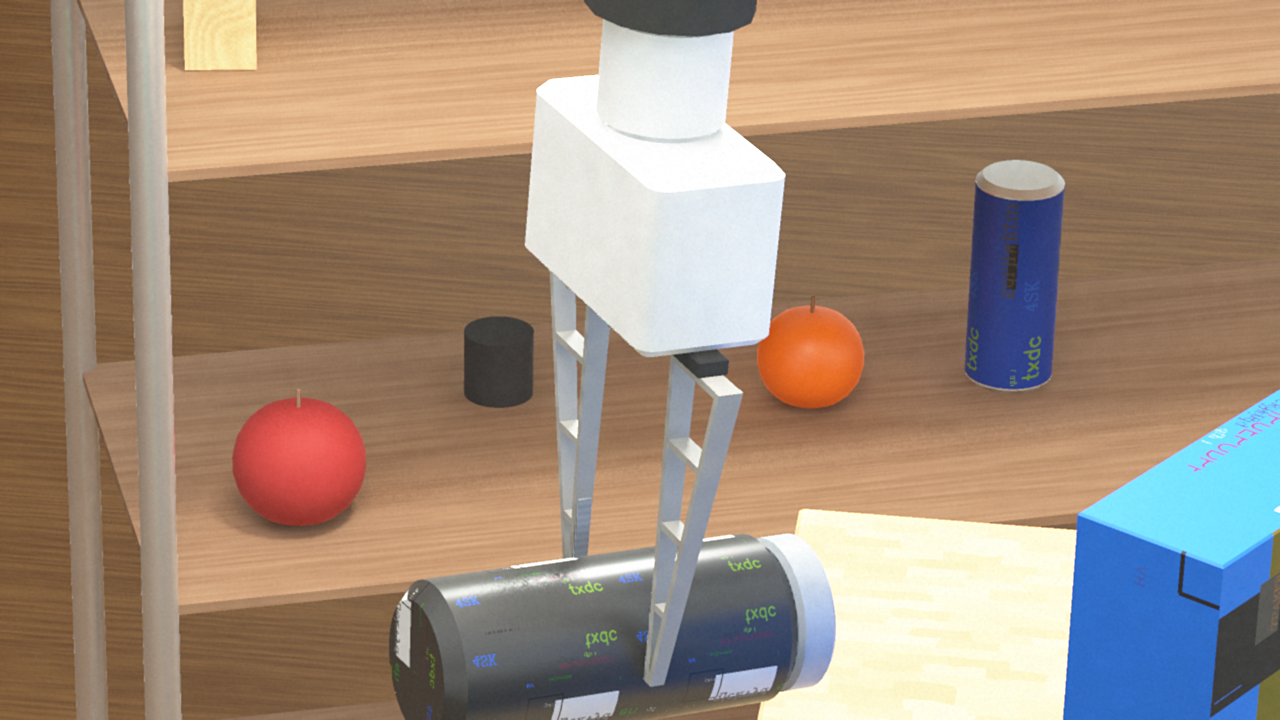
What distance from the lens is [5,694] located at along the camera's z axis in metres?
3.381

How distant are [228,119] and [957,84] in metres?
0.401

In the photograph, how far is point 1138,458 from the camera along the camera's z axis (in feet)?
8.613

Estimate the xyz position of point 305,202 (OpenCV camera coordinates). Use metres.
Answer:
(-0.316, -0.149, 4.224)

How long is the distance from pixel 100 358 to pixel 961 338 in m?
1.324

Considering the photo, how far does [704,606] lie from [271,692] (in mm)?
1879

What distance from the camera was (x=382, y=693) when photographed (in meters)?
3.395

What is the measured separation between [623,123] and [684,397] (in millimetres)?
96

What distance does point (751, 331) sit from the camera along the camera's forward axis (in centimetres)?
147.4

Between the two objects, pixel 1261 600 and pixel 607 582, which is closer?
pixel 1261 600

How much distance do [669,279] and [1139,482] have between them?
16.8cm

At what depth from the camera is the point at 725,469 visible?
102.38 inches

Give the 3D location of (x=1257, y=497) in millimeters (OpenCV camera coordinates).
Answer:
(193, 43, 1395)

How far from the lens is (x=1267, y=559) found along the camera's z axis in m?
1.375

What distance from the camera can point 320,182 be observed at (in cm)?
426.7

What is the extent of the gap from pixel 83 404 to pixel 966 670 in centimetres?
90.7

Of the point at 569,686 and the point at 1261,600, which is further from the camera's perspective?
the point at 569,686

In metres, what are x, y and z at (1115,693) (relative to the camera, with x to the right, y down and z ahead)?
(0.149, 0.104, 1.397)

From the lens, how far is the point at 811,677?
5.174 feet

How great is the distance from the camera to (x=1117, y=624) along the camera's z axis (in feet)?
4.551
